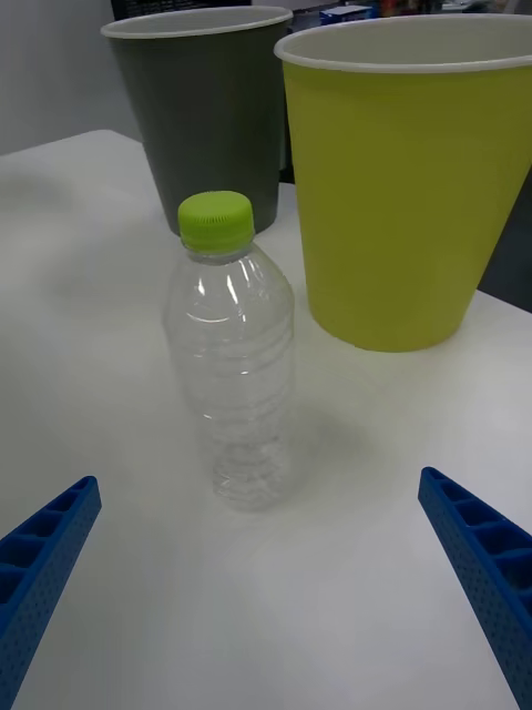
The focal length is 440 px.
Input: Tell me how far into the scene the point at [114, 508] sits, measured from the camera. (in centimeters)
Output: 30.5
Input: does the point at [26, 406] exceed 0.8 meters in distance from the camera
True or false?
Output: False.
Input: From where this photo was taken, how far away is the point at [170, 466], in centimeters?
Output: 32.9
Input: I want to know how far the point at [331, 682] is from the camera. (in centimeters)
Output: 22.5
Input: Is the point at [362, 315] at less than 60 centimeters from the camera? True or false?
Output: True.
